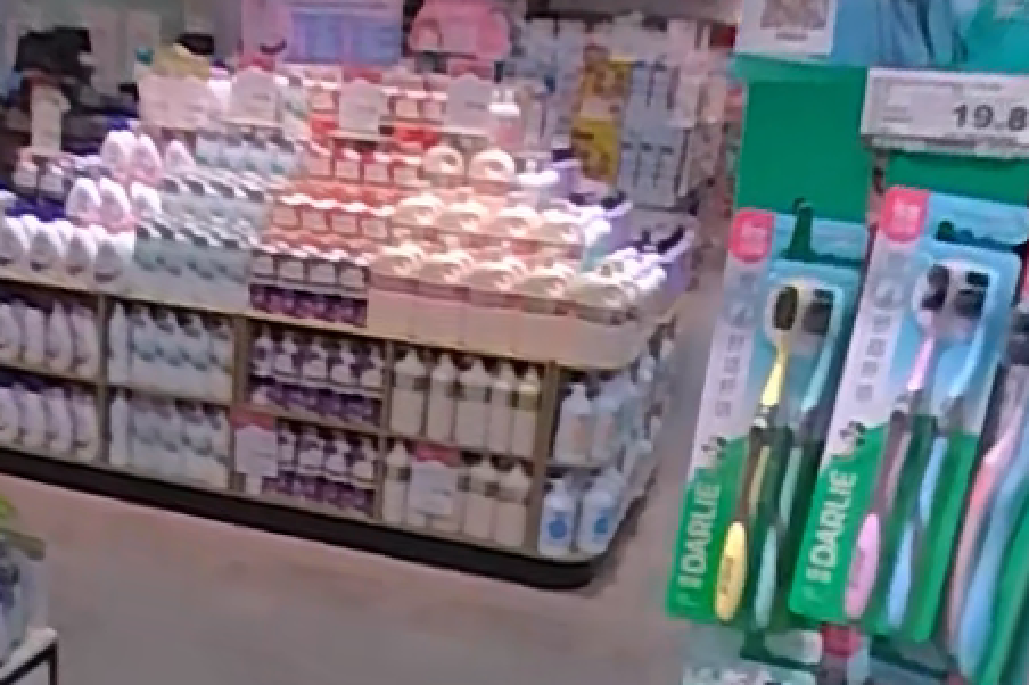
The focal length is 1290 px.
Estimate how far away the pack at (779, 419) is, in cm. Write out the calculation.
Opposite edges: (806, 205), (729, 628)
True size: about 23.6 cm
Size in the image = sqrt((806 - 729)^2 + (628 - 205)^2) = 430 px
Distance = focal length * true size / size in the image = 1290 * 23.6 / 430 = 70.8 cm
